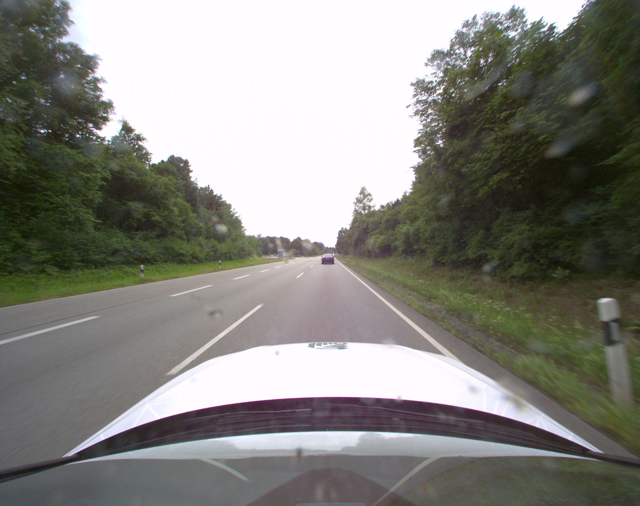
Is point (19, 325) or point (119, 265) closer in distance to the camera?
point (19, 325)

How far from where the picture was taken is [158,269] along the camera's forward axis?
20133mm

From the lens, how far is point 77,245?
49.2ft

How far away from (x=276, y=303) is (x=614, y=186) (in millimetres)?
9311

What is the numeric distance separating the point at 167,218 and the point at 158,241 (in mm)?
2586

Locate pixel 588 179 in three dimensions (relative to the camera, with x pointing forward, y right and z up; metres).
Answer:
(7.36, 8.11, 2.17)

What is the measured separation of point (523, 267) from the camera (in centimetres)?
740

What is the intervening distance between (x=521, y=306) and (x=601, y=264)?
380cm

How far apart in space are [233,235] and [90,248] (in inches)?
1231

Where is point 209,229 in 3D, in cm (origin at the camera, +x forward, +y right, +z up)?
(3781, -1824, 350)

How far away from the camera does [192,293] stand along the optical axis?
9683mm

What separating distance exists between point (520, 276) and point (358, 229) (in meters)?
40.2

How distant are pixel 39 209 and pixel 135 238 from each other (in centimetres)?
576

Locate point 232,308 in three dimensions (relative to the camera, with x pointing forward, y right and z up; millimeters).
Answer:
(6781, -2614, -1604)

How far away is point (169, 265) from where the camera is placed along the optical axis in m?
22.1

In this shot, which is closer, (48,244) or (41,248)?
(41,248)

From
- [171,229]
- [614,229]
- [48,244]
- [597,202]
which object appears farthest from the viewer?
[171,229]

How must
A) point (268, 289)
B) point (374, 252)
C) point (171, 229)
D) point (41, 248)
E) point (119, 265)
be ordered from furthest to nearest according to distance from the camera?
point (374, 252) > point (171, 229) > point (119, 265) > point (41, 248) > point (268, 289)

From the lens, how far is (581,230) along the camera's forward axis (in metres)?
6.89

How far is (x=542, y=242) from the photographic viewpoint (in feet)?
23.5

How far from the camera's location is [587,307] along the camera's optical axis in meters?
5.49

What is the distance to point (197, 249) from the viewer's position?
2643 centimetres

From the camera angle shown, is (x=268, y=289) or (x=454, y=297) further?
(x=268, y=289)
